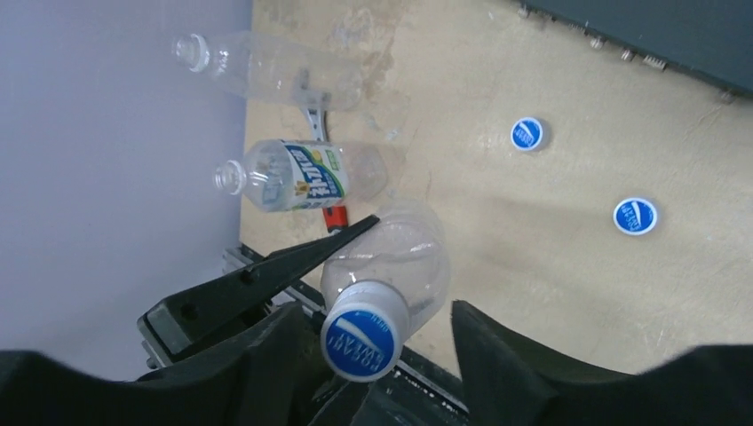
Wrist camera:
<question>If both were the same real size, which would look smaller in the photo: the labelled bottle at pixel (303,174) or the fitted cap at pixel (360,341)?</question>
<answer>The labelled bottle</answer>
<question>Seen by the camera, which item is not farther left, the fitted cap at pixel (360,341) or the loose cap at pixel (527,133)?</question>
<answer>The loose cap</answer>
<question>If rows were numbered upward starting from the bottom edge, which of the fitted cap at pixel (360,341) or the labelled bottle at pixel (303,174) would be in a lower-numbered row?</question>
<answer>The fitted cap</answer>
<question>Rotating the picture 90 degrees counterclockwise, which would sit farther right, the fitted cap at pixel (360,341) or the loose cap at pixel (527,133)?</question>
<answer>The fitted cap</answer>
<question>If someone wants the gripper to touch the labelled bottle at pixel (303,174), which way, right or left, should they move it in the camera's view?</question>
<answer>Left</answer>
